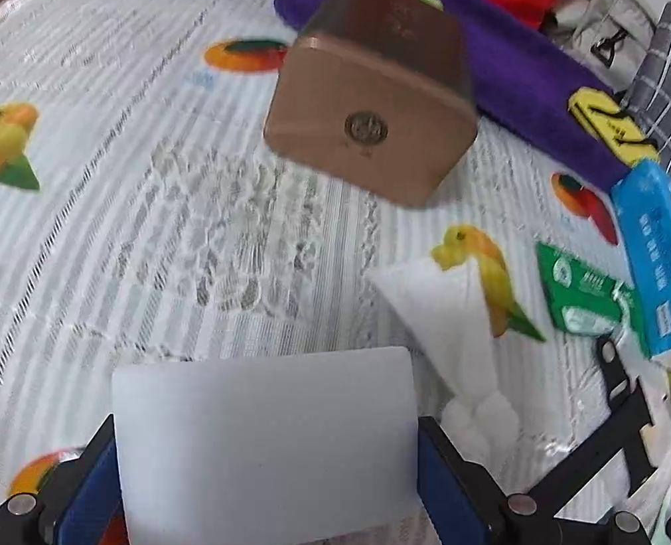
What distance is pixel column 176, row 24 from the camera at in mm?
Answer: About 217 millimetres
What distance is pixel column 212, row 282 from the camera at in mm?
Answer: About 142 millimetres
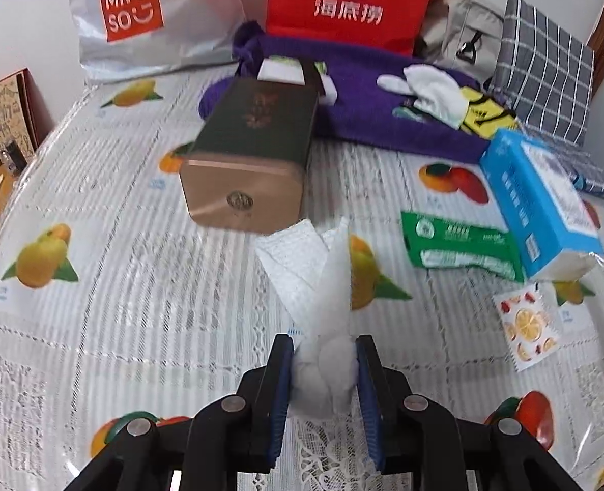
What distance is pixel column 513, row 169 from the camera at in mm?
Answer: About 252 millimetres
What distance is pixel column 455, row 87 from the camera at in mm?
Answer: About 321 millimetres
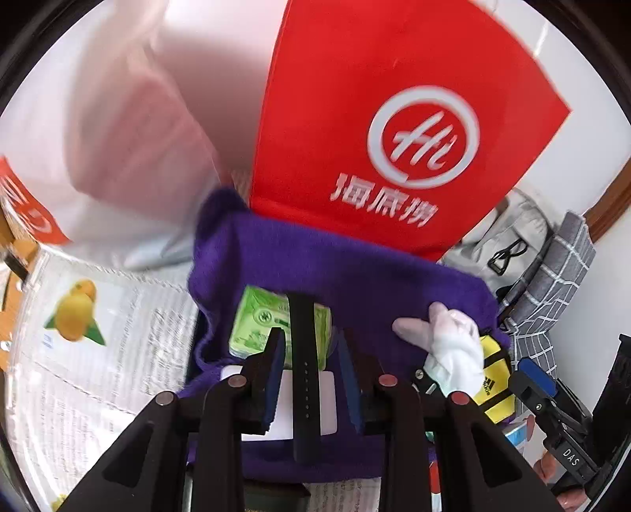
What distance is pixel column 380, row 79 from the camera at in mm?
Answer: About 106 millimetres
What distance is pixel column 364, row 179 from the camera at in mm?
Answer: About 175 millimetres
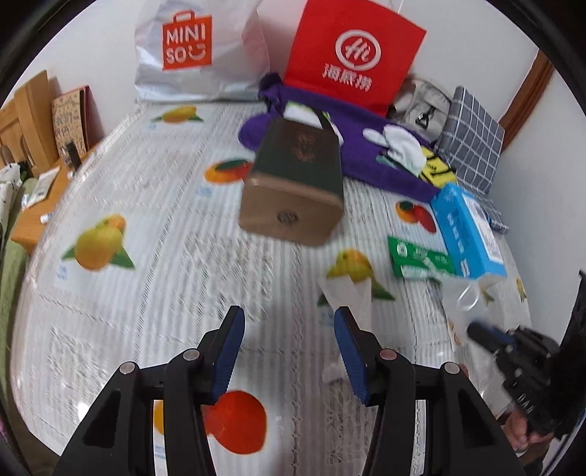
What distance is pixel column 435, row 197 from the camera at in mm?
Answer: About 301 millimetres
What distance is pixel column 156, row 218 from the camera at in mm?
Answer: About 188 millimetres
